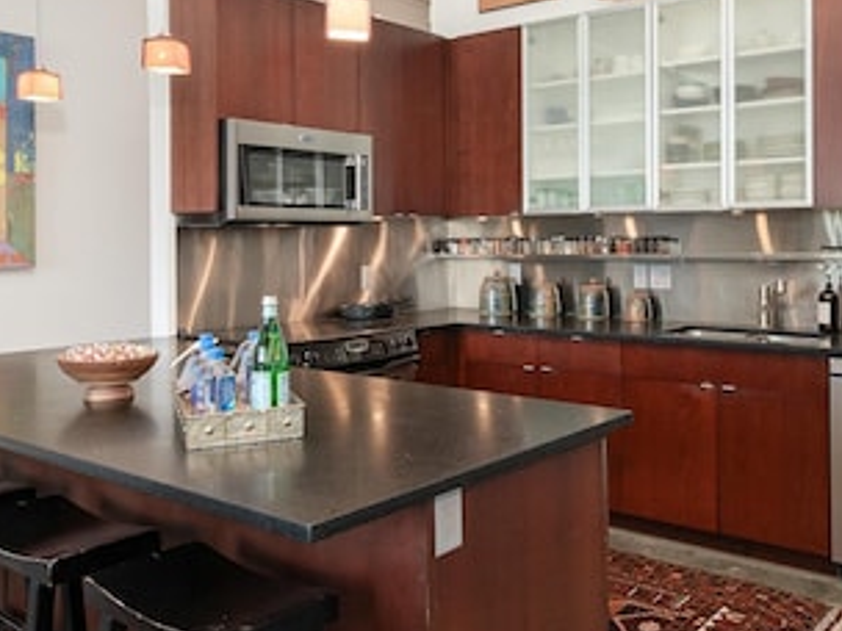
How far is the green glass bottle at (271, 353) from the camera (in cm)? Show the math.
Edge pixels: (269, 295), (269, 410)
Real size ≈ 27.0 cm
Size in pixels = 410 - 295 = 115 px
Focal length ≈ 830 px
Distance from the camera = focal length · real size / size in pixels = 830 · 27.0 / 115 = 194.9 cm
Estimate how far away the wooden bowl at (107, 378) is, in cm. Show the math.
Edge pixels: (56, 361), (158, 358)
Real size ≈ 28.7 cm
Size in pixels = √((158 - 56)² + (361 - 358)²) = 102 px
Distance from the camera = focal length · real size / size in pixels = 830 · 28.7 / 102 = 233.5 cm
